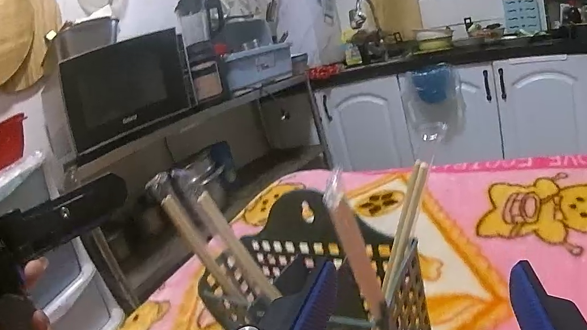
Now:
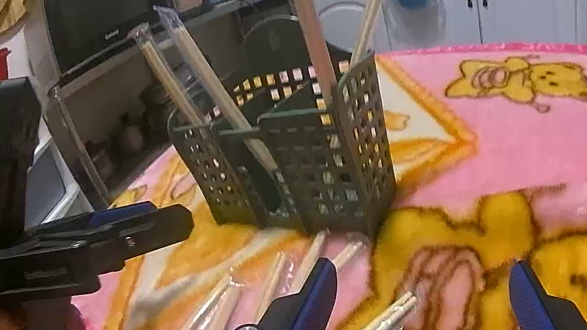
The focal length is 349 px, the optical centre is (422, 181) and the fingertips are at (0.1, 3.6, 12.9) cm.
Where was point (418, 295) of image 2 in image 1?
out of view
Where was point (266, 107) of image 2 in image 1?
[300, 275]
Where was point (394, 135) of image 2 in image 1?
[428, 287]
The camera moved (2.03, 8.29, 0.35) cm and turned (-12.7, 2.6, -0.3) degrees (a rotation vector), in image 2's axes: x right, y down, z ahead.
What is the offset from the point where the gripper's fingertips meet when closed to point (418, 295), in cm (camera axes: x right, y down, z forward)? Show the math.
Same point in image 1: out of view, so can't triangulate
Depth by eye ≈ 21.0 cm
Right of the camera ≈ -0.3 cm
Down from the camera ≈ 7.2 cm
From the fingertips = (right, down, depth) − fingertips = (-0.3, 7.2, 21.0) − (0.1, 3.6, 12.9) = (-0.4, 3.6, 8.1) cm
Between the fingers? no
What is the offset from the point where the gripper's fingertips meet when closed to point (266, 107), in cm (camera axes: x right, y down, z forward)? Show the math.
Same point in image 1: (300, 275)
Lens distortion: too large to triangulate
Depth by eye ≈ 28.0 cm
Right of the camera ≈ -13.8 cm
Down from the camera ≈ -6.4 cm
From the fingertips = (right, down, depth) − fingertips = (-13.8, -6.4, 28.0) − (0.1, 3.6, 12.9) = (-13.9, -10.0, 15.1) cm
Between the fingers? no
